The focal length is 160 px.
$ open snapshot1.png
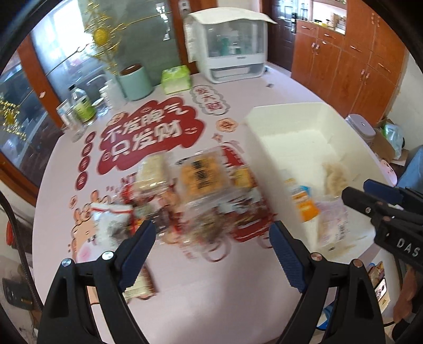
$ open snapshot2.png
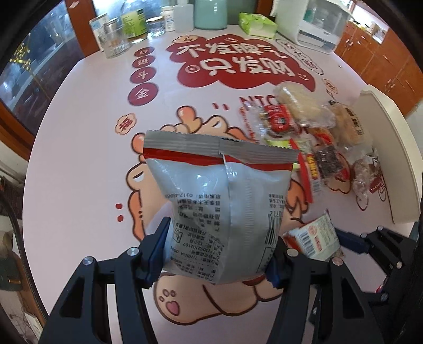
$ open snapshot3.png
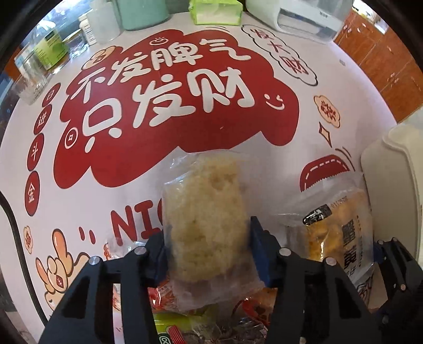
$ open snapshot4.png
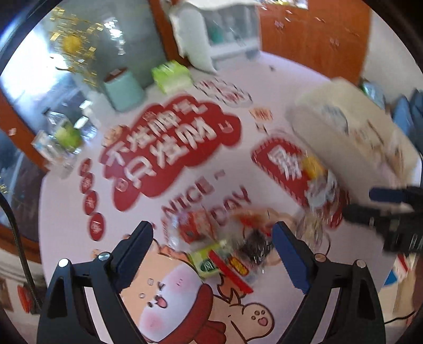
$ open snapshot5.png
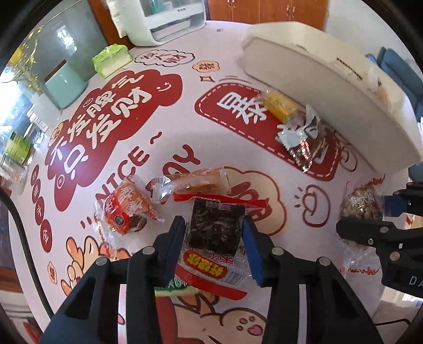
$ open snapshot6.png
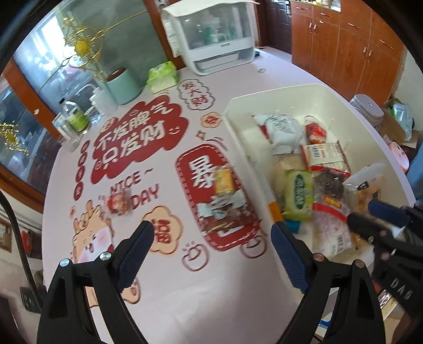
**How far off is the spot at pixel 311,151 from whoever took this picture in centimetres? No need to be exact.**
23

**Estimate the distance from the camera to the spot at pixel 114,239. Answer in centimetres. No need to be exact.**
28

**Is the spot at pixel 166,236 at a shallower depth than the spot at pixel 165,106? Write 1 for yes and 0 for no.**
1

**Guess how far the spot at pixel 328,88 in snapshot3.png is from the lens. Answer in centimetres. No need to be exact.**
19

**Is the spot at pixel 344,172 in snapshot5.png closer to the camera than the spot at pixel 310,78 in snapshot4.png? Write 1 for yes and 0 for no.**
1

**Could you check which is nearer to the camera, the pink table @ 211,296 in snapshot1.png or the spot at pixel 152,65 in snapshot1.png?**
pink table @ 211,296 in snapshot1.png

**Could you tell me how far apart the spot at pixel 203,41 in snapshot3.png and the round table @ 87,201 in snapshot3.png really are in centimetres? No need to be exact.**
28

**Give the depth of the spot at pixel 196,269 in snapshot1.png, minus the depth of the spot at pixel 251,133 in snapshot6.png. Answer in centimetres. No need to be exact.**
-8

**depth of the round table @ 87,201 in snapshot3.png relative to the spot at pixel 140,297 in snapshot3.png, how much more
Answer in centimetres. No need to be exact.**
8

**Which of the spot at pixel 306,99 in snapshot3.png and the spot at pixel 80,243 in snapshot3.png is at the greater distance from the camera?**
spot at pixel 306,99 in snapshot3.png

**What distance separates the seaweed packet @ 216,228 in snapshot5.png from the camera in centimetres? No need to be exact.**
12

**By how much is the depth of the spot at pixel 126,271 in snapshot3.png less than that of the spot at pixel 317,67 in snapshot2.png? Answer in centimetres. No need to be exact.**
25

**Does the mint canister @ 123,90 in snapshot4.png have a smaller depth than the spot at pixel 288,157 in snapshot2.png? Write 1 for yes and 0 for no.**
0

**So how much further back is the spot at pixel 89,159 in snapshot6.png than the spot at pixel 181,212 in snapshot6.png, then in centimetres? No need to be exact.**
15

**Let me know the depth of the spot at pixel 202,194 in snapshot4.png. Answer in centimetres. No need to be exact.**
27

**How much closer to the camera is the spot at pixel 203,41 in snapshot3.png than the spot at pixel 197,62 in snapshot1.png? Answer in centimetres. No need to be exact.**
33

